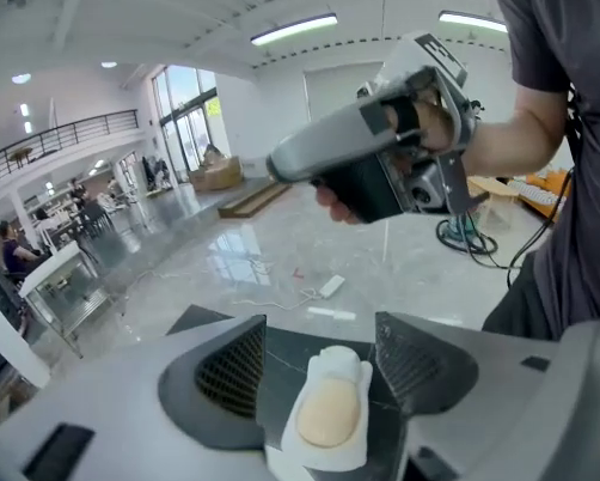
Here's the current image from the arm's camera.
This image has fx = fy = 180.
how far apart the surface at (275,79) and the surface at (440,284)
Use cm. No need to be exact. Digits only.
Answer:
467
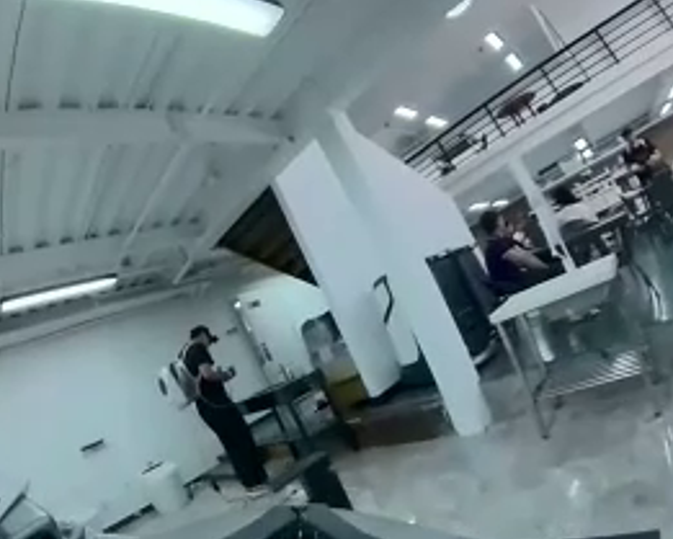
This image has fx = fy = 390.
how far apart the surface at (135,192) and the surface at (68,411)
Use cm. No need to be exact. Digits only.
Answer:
261
